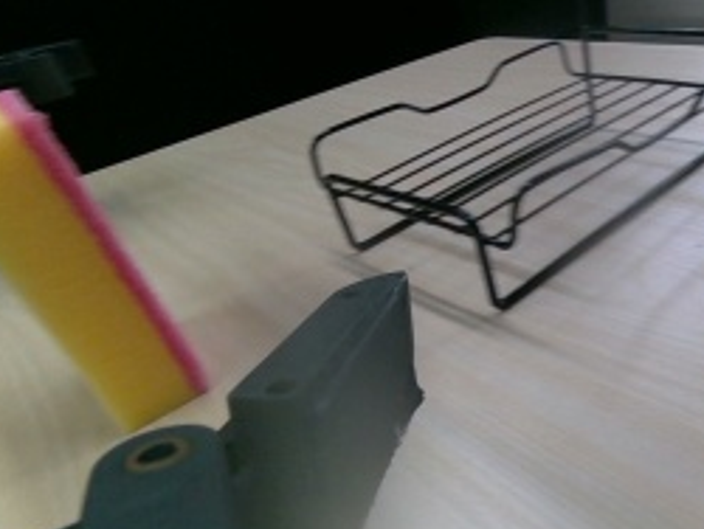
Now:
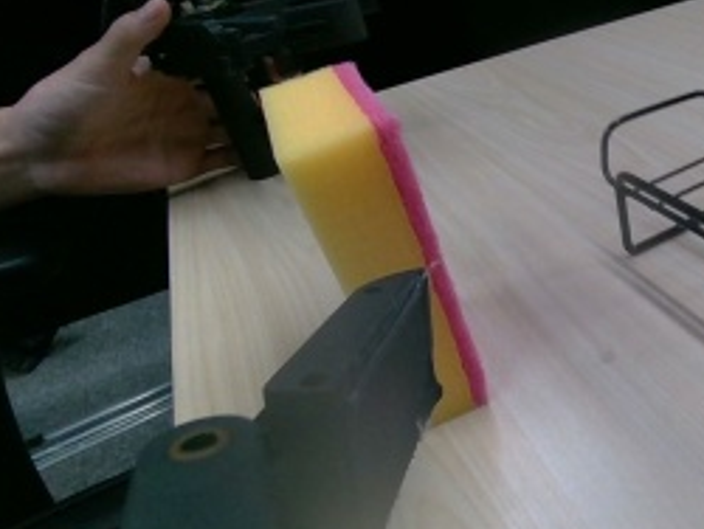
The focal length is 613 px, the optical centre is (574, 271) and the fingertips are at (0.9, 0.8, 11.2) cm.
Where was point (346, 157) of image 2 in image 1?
out of view
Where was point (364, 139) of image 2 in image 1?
[2, 134]
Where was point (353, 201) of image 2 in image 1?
[8, 202]
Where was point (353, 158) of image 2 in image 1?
out of view
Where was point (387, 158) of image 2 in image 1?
[36, 153]
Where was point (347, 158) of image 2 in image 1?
out of view
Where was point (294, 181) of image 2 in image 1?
out of view
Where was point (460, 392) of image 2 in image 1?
[175, 382]
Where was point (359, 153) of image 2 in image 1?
out of view
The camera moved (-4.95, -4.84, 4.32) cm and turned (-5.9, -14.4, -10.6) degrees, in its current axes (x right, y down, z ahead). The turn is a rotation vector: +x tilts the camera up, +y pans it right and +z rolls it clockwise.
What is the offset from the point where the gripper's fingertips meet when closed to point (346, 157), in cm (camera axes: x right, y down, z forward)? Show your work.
Match in image 1: out of view, so can't triangulate
Estimated depth ≈ 15.4 cm
Right of the camera = (x - centre x) * depth / focal length = (346 - 574) * 15.4 / 613 = -5.7 cm
Down from the camera = (y - centre y) * depth / focal length = (157 - 271) * 15.4 / 613 = -2.9 cm
From the fingertips = (right, down, depth) - fingertips = (-5.7, -2.9, 15.4) - (0.9, 0.8, 11.2) = (-6.6, -3.7, 4.2) cm
Between the fingers? no
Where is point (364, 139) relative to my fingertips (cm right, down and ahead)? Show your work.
Match in image 1: (2, 134)
Lens distortion: small
Without the rotation = (2, 134) rotated by (5.9, 14.4, 10.6) degrees = (259, 18)
Parallax in y = 18 - 139 = -121 px
Pixels from centre = 18 - 271 = -253 px
Depth = (focal length * move down - pixels from centre * move ahead) / parallax = (613 * (-4.84) - (-253) * 4.32) / (-121) = (-2966.92 - (-1092.96)) / (-121) = -1873.96 / (-121) = 15.5 cm
Right of the camera = (x - centre x) * depth / focal length = (364 - 574) * 15.5 / 613 = -5.3 cm
Down from the camera = (y - centre y) * depth / focal length = (139 - 271) * 15.5 / 613 = -3.3 cm
From the fingertips = (right, down, depth) - fingertips = (-5.3, -3.3, 15.5) - (0.9, 0.8, 11.2) = (-6.2, -4.1, 4.3) cm
Between the fingers? no
